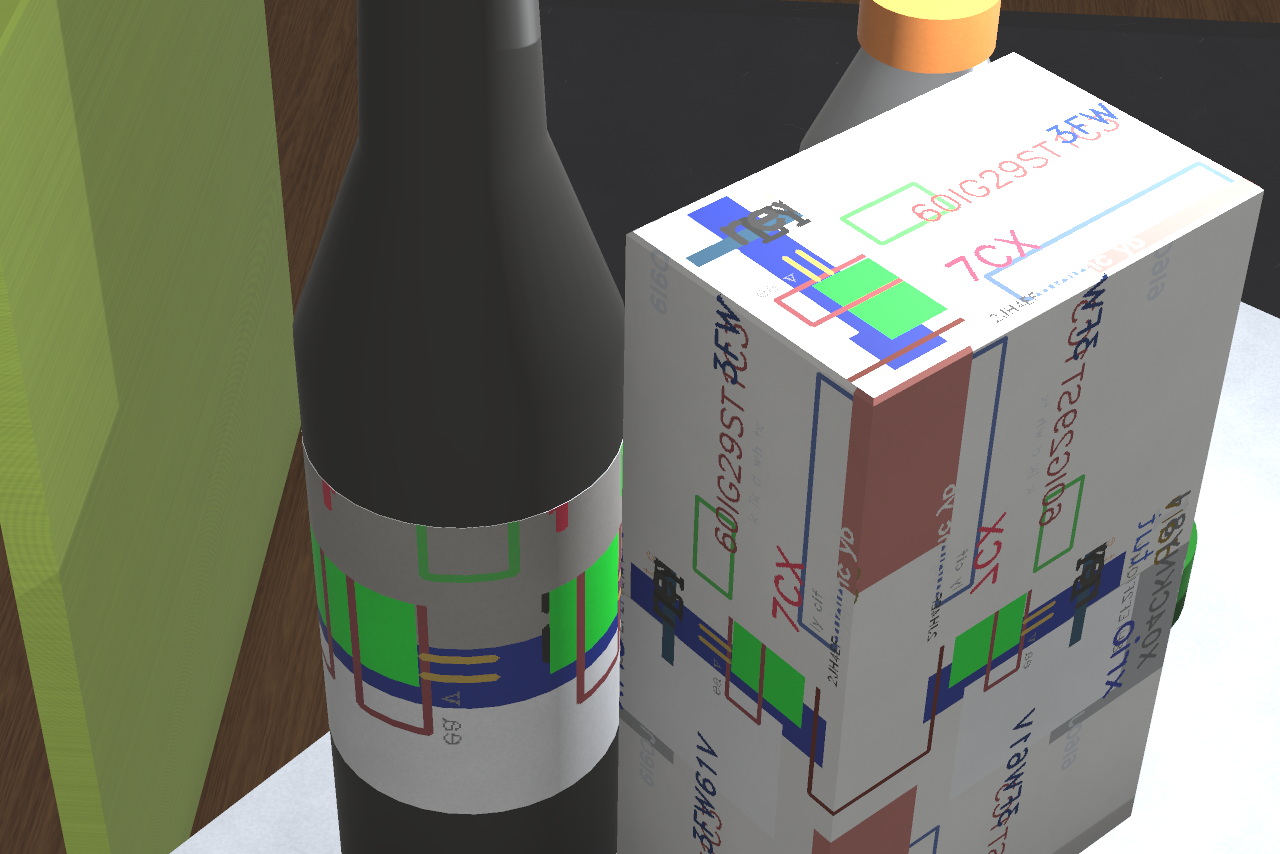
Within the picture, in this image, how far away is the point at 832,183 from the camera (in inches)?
16.80

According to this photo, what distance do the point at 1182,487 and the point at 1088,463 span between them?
0.039 meters

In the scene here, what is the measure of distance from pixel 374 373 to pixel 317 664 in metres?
2.211

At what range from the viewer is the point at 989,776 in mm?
475

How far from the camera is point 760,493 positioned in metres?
0.415

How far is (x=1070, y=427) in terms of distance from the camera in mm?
426

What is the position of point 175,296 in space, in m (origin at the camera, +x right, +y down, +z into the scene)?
(-0.422, -0.119, 2.220)

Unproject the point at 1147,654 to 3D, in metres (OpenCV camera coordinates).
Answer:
(0.103, 0.046, 0.495)

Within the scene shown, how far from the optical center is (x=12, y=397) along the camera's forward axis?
69.79 inches

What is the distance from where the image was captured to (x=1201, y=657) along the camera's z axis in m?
0.572

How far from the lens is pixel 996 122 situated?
443 millimetres

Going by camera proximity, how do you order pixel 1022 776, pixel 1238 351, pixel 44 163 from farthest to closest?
pixel 44 163 → pixel 1238 351 → pixel 1022 776

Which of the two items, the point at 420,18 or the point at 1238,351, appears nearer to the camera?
the point at 420,18

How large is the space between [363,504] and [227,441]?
208.0 cm

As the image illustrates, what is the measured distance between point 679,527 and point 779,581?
0.088 ft

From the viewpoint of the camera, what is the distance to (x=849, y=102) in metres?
0.532

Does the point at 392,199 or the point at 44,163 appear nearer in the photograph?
the point at 392,199

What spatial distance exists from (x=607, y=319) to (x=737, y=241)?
30 mm

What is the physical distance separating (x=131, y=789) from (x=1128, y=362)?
183.4 cm

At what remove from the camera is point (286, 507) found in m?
2.785

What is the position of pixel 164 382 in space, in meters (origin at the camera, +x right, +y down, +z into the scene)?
(-0.427, -0.040, 2.195)

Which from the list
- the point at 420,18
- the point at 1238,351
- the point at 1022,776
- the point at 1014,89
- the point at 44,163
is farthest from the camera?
the point at 44,163
